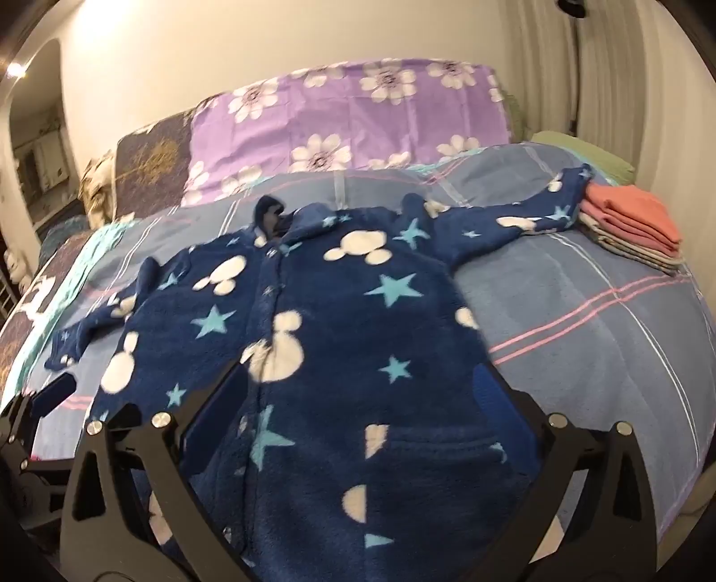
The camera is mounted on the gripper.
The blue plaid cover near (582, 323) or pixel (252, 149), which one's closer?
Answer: the blue plaid cover near (582, 323)
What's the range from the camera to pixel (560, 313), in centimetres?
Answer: 22.9 centimetres
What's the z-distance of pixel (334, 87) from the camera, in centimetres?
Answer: 92.7 centimetres
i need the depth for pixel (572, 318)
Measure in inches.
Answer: 8.7 inches
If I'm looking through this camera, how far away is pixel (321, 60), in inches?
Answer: 36.6 inches
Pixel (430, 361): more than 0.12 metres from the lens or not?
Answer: yes
